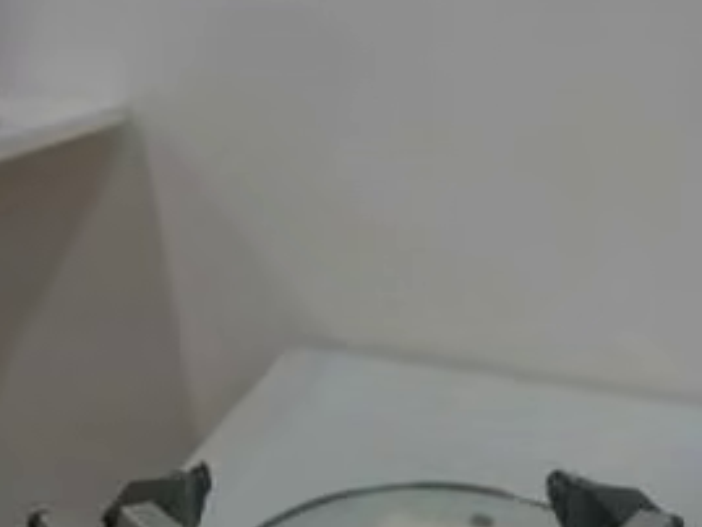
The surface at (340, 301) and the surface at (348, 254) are 0.04m apart.
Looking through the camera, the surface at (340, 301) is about 0.75m away.
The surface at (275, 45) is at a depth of 0.71m.
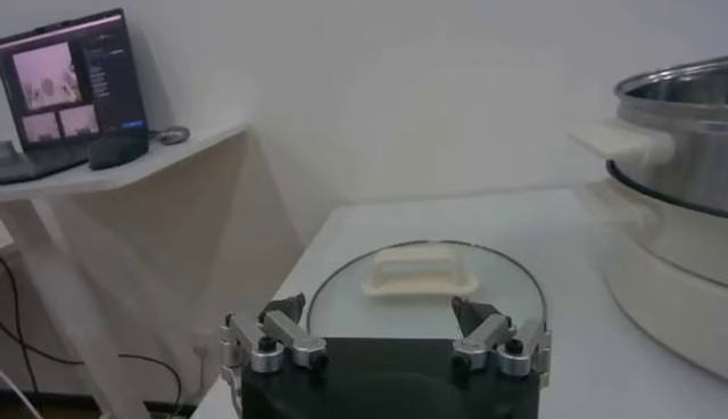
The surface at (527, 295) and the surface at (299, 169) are 0.52m apart.
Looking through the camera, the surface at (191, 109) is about 0.79m away.
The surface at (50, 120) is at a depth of 0.81m.
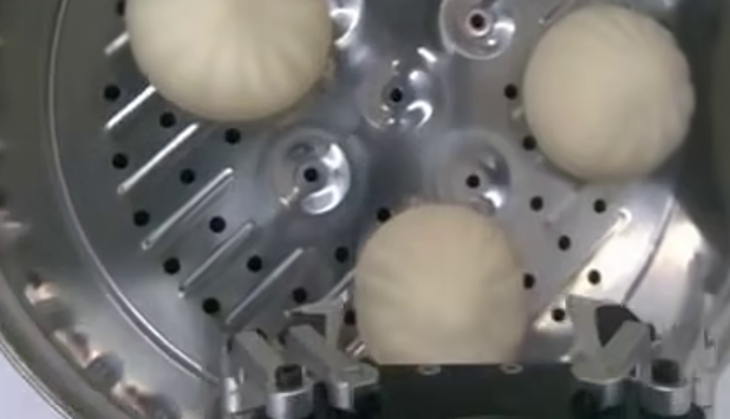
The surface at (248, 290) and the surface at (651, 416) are 0.16m apart.
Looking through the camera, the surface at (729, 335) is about 0.20m away.
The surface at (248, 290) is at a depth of 0.25m.
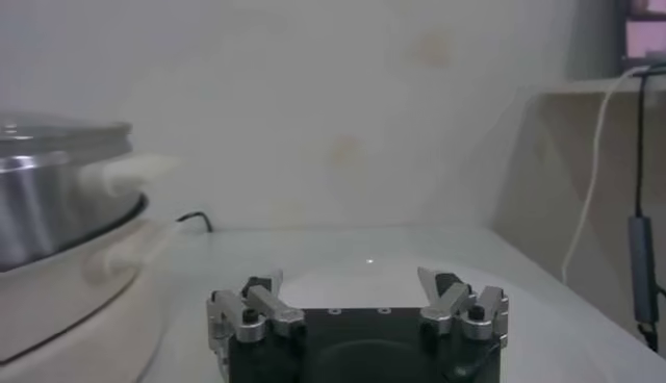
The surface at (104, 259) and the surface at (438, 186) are 0.54m apart.
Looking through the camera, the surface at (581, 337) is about 0.31m away.
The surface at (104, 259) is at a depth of 0.24m.
